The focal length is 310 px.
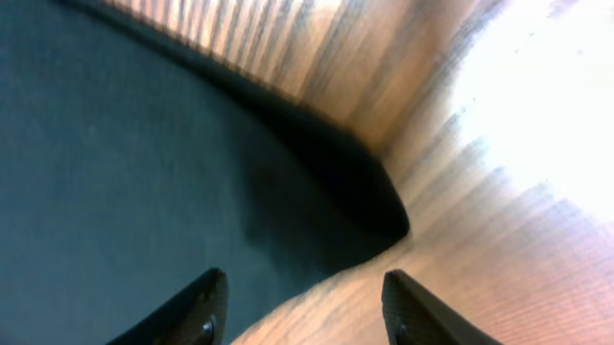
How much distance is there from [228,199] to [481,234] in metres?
0.081

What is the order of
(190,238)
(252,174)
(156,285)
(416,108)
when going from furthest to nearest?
(156,285), (190,238), (252,174), (416,108)

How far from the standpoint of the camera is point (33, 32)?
7.9cm

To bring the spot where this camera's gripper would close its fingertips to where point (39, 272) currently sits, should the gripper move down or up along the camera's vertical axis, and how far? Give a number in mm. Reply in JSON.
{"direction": "down", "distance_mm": 25}

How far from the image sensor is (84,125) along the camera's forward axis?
0.097m

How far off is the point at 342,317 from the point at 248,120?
0.109m

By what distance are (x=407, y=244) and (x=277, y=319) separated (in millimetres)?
92

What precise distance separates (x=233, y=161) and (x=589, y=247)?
0.349ft

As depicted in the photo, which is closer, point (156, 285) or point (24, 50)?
point (24, 50)

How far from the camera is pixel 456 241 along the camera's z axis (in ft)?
0.320

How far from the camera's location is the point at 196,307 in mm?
71

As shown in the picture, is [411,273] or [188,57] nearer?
[188,57]

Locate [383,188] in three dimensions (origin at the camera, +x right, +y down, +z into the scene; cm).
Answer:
(2.3, 0.5, 8.9)

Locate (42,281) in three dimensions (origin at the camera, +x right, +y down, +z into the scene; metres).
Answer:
(-0.161, 0.068, 0.190)

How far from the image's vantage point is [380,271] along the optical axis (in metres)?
0.116

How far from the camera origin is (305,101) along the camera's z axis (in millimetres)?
76

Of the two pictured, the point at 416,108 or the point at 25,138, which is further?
the point at 25,138

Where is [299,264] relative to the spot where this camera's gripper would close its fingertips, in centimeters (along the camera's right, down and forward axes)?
(-0.1, 0.2, 2.8)

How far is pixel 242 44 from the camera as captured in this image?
7.0 cm

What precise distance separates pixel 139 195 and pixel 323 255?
7.2 centimetres

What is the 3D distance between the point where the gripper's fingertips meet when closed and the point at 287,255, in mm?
27

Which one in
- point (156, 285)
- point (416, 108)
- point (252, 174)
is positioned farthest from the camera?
point (156, 285)

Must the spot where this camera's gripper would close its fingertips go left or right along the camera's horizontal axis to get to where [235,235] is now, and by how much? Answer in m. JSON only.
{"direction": "left", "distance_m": 0.026}

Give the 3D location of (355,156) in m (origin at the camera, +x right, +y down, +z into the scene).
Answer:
(0.014, -0.004, 0.084)

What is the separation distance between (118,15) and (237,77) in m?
0.030

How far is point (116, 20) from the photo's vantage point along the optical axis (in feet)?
0.238

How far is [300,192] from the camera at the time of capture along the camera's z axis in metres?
0.097
